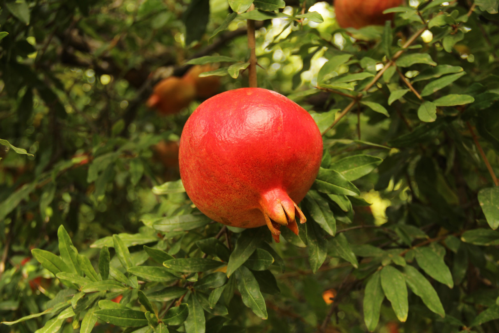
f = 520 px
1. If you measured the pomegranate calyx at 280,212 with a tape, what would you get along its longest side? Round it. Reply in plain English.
The true length of the pomegranate calyx at 280,212, not its pixel size, is 0.03 m.
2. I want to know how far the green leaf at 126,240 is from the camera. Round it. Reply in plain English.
Seen from the camera, the green leaf at 126,240 lies at a depth of 0.39 m.
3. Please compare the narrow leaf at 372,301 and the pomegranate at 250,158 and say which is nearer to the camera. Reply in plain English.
Comparing how far the narrow leaf at 372,301 and the pomegranate at 250,158 are from the camera, the nearer is the pomegranate.
